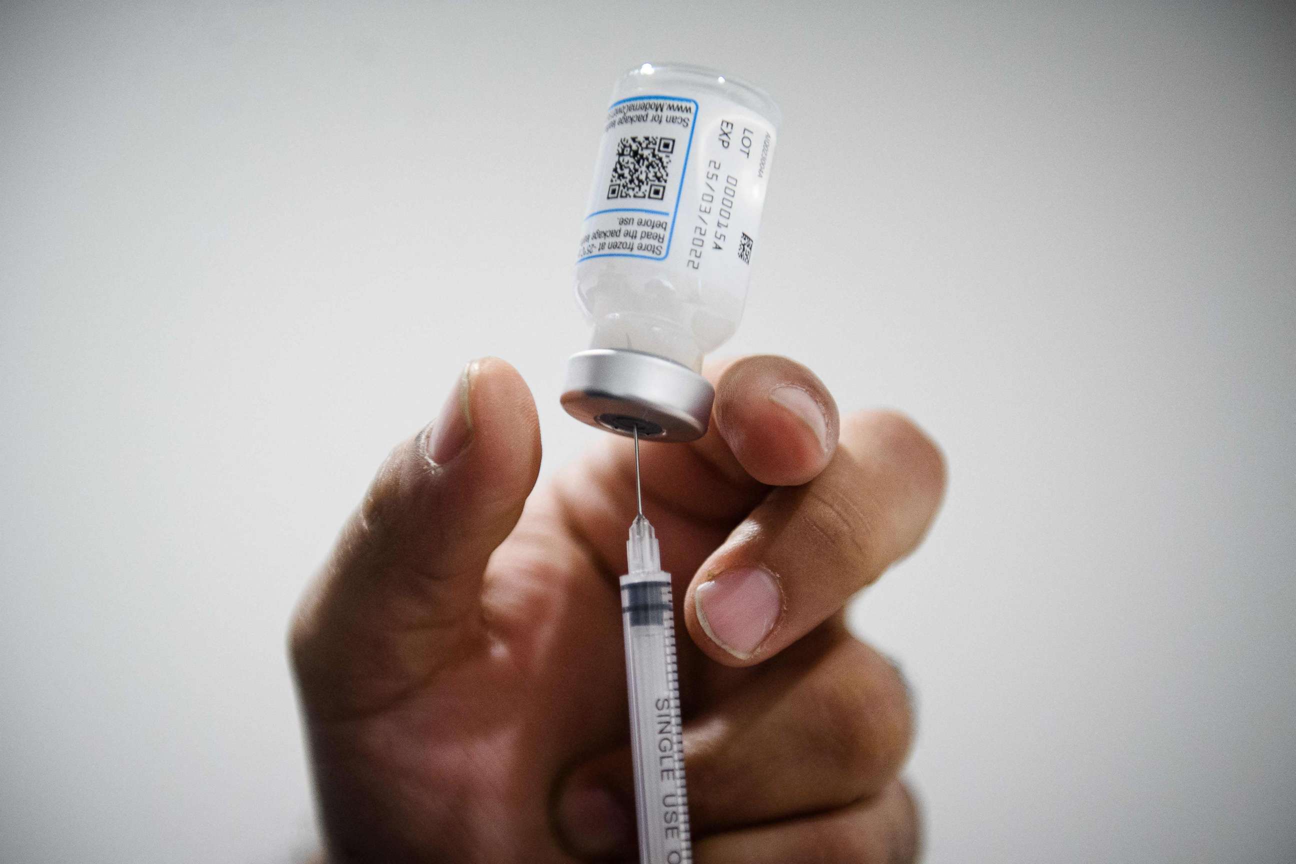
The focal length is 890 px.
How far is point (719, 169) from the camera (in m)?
0.118
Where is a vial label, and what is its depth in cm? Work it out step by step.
Pixel: (678, 184)
Edges: (577, 262), (763, 119)
Size in pixels = √((763 - 577)² + (262 - 119)²) = 235 px
True size ≈ 3.1 cm
Distance from the camera = focal length × true size / size in pixels = 890 × 3.1 / 235 = 11.7 cm
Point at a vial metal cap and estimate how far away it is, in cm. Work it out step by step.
Pixel: (638, 394)
Edges: (567, 378), (710, 411)
Size in pixels = √((710 - 567)² + (411 - 378)²) = 147 px
True size ≈ 1.9 cm
Distance from the camera = focal length × true size / size in pixels = 890 × 1.9 / 147 = 11.5 cm
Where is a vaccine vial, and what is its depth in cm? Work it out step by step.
Pixel: (666, 245)
Edges: (627, 434), (703, 69)
Size in pixels = √((703 - 627)² + (434 - 69)²) = 373 px
True size ≈ 5.0 cm
Distance from the camera = focal length × true size / size in pixels = 890 × 5.0 / 373 = 11.9 cm
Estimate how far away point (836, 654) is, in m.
0.149
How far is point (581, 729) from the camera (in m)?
0.158
